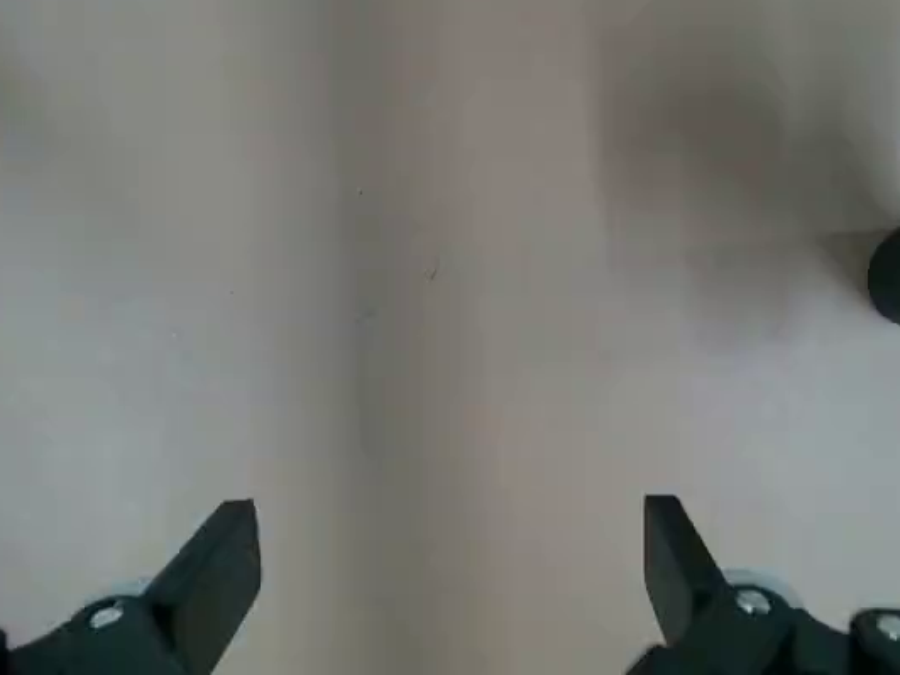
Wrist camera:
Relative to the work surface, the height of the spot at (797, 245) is 0 mm.
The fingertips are 457 mm off the work surface.
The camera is 607 mm above the work surface.
